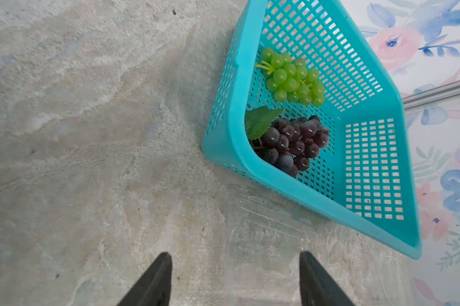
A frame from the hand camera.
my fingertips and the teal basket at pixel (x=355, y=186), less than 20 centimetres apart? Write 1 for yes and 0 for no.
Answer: 0
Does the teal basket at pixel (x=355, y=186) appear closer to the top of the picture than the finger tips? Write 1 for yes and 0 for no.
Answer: 1
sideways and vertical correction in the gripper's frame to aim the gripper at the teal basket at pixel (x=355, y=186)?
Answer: right by 20.3 centimetres, then down by 15.1 centimetres
